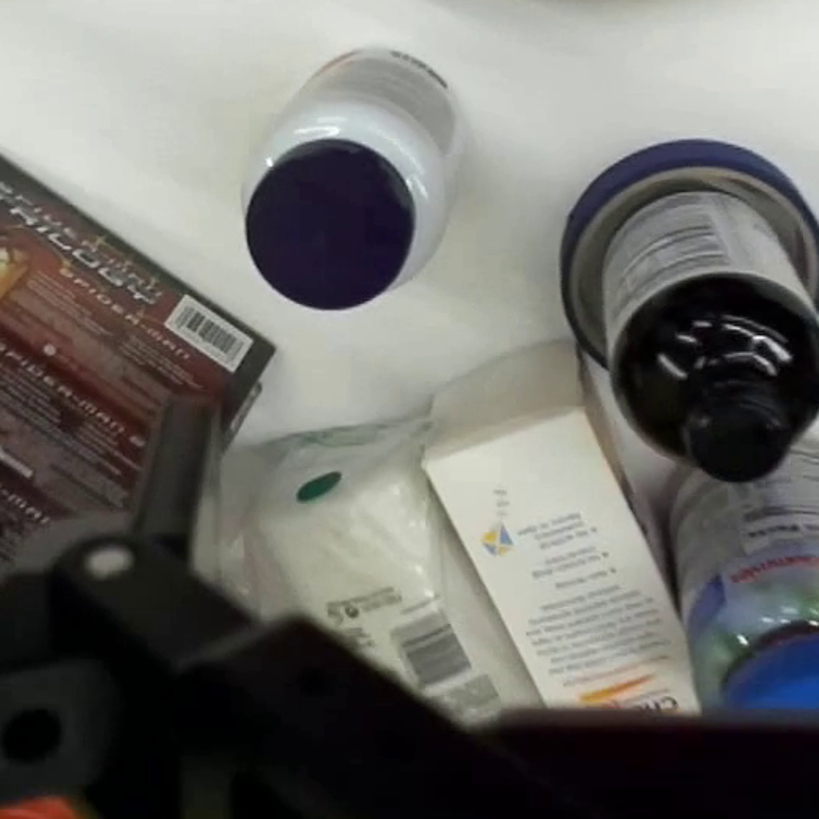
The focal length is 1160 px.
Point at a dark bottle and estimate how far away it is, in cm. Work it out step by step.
Position in the image: (712, 323)
Opposite edges: (612, 382), (807, 294)
Apparent size = sqrt((807 - 612)**2 + (382 - 294)**2) = 214 px
Physical size ~ 6.2 cm
Depth = focal length * physical size / apparent size = 1160 * 6.2 / 214 = 33.6 cm
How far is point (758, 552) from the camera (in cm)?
38.8
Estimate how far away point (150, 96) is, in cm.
45.1
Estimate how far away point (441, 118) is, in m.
0.40
